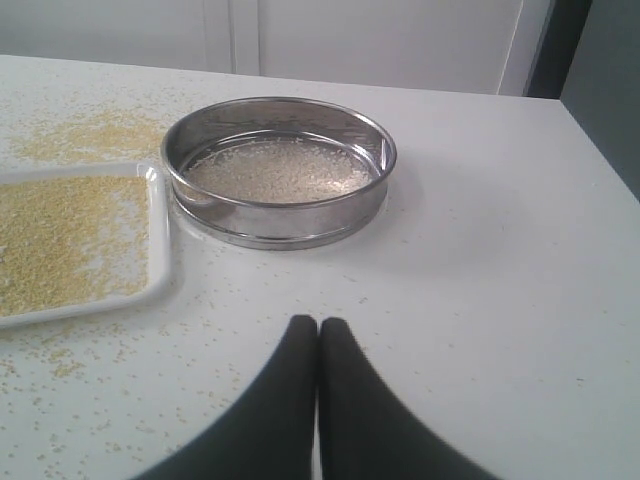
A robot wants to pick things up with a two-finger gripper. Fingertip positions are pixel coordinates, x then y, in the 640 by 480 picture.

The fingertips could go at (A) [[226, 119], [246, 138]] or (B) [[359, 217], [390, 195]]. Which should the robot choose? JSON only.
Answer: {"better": "A", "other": "too_narrow"}

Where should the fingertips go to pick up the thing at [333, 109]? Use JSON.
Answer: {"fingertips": [[361, 164], [399, 159]]}

